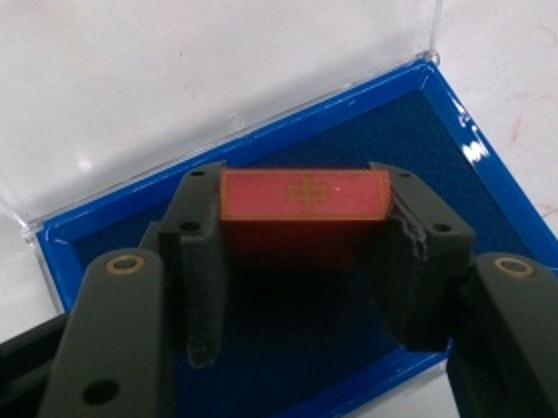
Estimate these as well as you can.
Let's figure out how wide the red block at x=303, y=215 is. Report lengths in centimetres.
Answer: Approximately 3.5 cm
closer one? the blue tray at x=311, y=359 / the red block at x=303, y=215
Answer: The red block
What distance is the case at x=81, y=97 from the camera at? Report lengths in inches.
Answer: Approximately 5.9 in
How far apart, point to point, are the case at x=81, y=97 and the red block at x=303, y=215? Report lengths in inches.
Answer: Approximately 4.1 in
